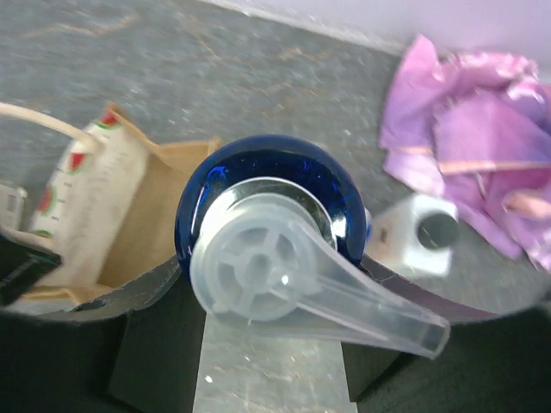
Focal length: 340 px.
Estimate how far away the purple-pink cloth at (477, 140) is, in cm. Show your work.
Physical size ~ 24.4 cm
Edges: (462, 218), (495, 53)
Size in pixels = sqrt((495 - 462)**2 + (218 - 53)**2) = 168 px
Depth = focal length * physical size / size in pixels = 340 * 24.4 / 168 = 49.4 cm
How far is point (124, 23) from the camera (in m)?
0.55
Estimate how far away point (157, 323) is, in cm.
7.9
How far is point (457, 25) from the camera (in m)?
0.49
